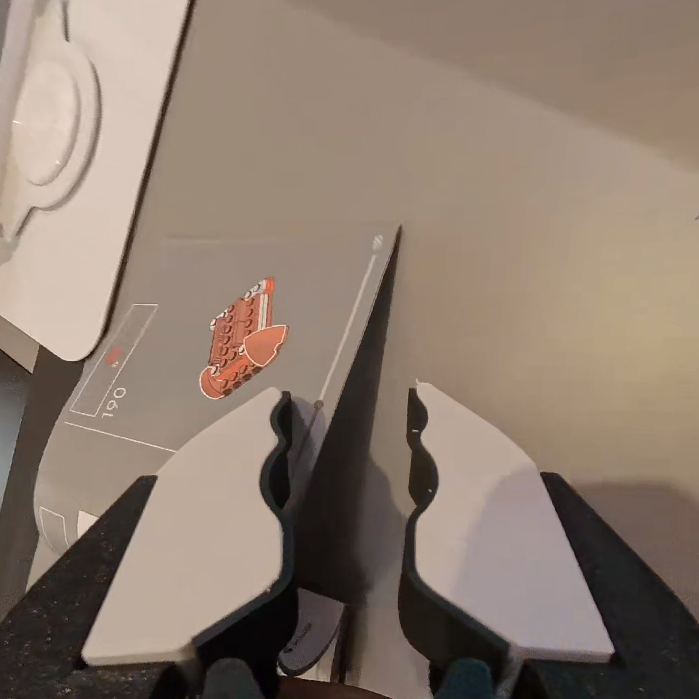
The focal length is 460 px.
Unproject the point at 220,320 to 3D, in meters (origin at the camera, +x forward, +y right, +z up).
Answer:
(0.182, -0.049, 0.009)

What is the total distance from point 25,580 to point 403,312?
0.291m

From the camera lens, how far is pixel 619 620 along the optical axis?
0.197 feet

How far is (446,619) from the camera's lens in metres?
0.062

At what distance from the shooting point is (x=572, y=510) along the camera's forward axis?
8.0 cm

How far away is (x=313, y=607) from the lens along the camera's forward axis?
6.22 inches

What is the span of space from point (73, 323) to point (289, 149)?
0.510 feet

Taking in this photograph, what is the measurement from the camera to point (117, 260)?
0.246 metres

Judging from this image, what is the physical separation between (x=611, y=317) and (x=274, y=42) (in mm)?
173

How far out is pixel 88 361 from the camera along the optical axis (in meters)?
0.258

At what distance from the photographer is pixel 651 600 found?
63 millimetres

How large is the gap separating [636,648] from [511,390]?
92 millimetres

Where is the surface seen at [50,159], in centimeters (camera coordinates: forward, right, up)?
(27.3, -16.1, 9.8)

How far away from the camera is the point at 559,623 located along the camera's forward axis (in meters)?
0.060

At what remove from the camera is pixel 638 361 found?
5.02 inches

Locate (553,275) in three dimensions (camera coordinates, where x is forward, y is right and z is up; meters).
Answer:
(0.143, 0.061, 0.020)
